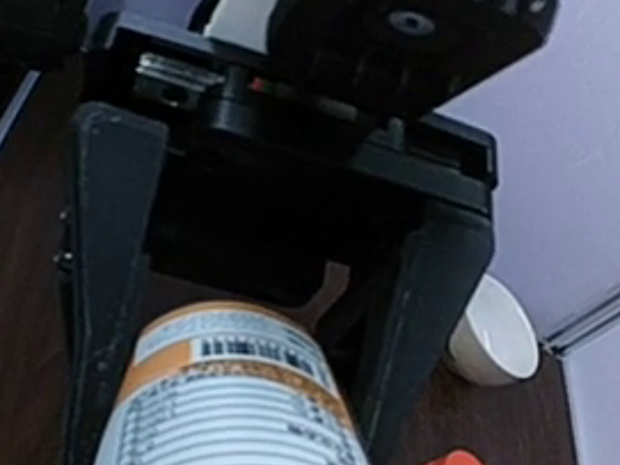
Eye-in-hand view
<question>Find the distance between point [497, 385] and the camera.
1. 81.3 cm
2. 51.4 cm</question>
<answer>1.</answer>
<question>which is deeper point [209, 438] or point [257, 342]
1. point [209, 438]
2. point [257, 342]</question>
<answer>2.</answer>
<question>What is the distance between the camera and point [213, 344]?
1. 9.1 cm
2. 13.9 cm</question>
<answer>2.</answer>
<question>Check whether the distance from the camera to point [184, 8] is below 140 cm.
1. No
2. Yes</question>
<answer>2.</answer>
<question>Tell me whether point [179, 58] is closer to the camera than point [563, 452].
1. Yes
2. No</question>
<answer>1.</answer>
